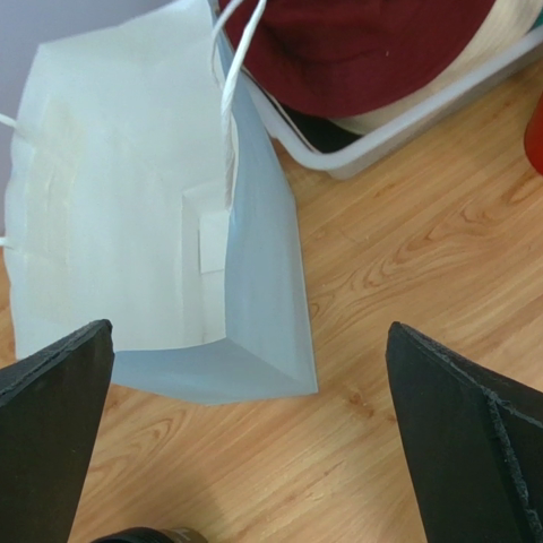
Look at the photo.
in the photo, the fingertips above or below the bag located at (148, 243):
below
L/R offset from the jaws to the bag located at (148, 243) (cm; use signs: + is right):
-9.2
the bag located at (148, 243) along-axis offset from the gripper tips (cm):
21.5
